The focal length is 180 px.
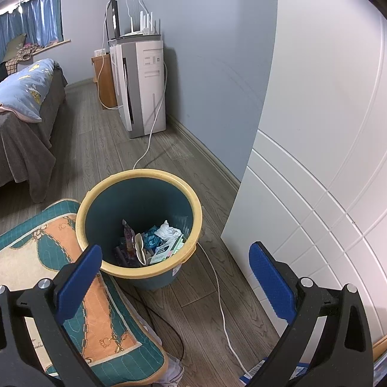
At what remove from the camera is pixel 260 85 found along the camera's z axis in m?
0.427

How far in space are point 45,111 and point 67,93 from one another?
5.651 ft

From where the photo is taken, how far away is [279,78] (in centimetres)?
22.0

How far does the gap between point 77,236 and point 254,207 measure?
1.220 ft

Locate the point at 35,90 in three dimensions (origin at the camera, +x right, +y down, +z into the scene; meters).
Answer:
(-0.864, -0.592, 0.612)

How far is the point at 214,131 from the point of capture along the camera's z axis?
2.414ft

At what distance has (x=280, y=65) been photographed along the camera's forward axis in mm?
206

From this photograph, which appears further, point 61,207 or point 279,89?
point 61,207

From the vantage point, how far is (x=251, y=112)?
1.672 ft

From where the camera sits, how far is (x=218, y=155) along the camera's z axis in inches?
30.45

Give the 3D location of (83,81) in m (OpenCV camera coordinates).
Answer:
(-1.728, -1.852, 2.157)

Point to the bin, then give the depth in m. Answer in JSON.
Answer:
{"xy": [140, 220], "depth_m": 0.510}

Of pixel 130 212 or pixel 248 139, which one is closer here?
pixel 130 212

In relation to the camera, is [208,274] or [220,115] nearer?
[208,274]

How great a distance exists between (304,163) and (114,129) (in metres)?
1.147

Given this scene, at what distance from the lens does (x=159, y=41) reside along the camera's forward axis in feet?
2.201

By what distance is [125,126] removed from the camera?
102.0 cm

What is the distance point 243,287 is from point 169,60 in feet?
3.616
